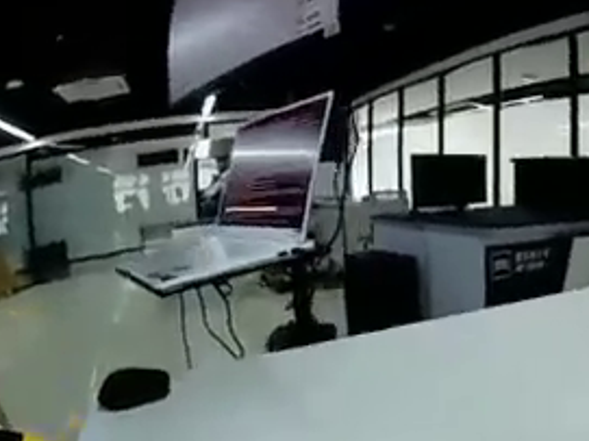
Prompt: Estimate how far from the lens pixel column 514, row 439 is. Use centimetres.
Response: 32.7

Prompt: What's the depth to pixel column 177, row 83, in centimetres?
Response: 101.2

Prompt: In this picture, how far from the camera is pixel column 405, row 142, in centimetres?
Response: 561.4

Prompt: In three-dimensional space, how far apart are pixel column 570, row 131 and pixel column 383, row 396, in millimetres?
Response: 3706

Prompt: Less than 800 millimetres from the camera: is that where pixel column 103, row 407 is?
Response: Yep

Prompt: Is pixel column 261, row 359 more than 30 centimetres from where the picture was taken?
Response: Yep

